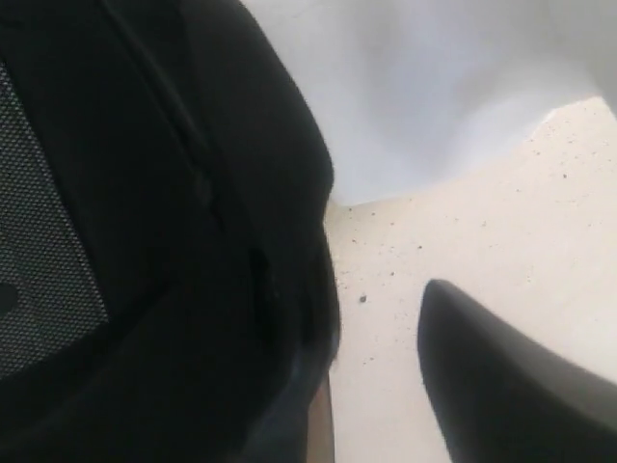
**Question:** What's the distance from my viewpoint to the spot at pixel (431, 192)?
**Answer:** 26.6 cm

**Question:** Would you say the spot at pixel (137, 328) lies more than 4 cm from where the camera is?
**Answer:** yep

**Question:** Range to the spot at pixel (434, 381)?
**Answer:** 11.0 cm

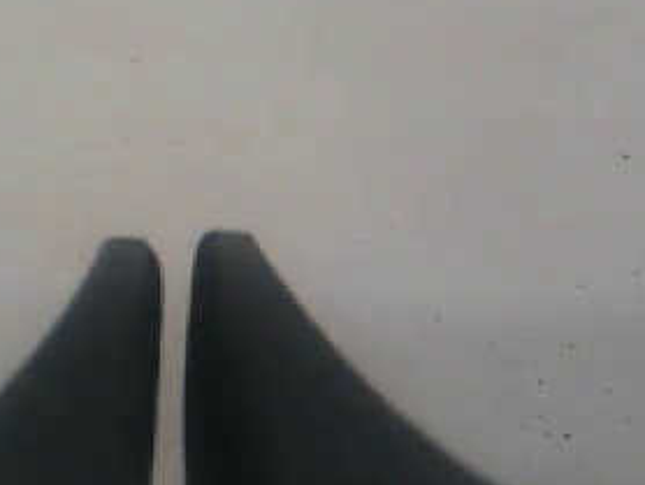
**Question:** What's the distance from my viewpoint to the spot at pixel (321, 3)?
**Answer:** 55.7 cm

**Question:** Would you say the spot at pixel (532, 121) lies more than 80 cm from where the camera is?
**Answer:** nope

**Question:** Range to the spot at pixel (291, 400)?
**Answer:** 8.5 cm

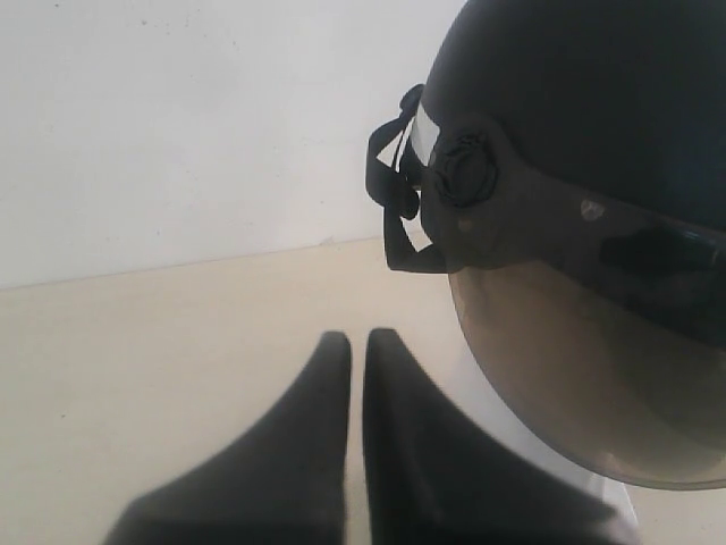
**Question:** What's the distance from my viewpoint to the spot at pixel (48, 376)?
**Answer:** 51.6 cm

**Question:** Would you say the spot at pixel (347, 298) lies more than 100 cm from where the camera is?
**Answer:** nope

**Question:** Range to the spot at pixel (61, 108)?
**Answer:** 55.7 cm

